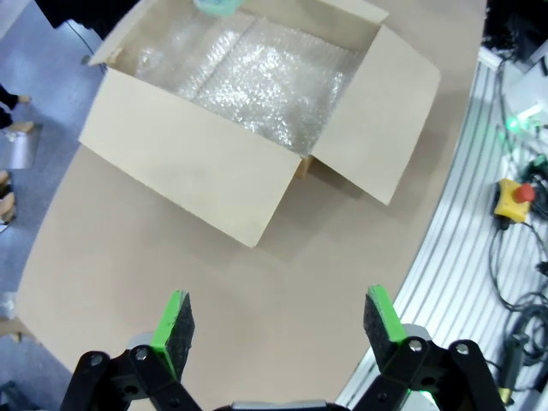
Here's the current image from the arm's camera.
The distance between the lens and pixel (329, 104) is 18 in.
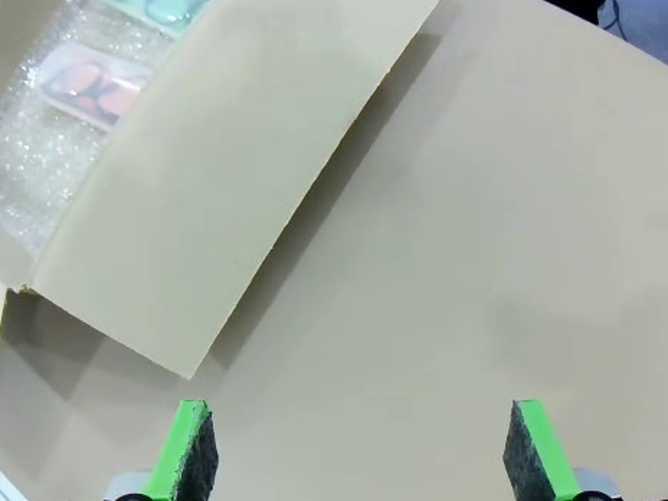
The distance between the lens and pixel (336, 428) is 13 in.
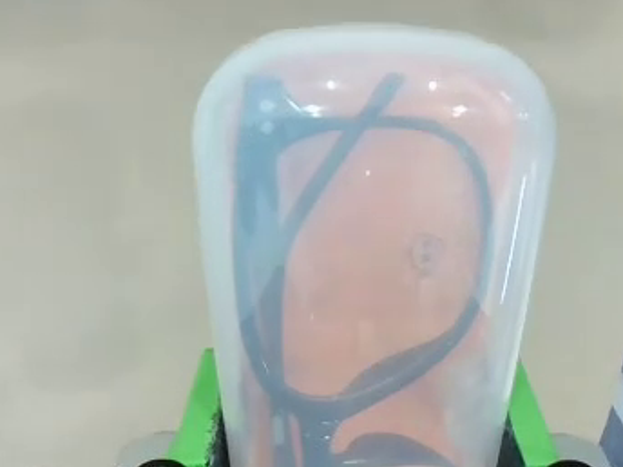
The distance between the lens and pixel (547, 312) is 14 in.
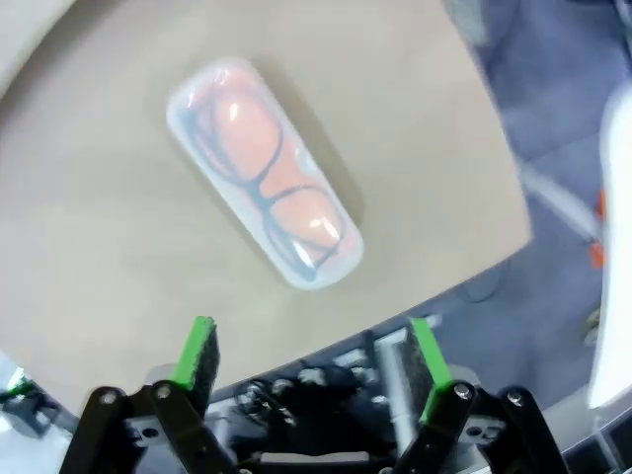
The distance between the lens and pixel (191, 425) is 3 in.
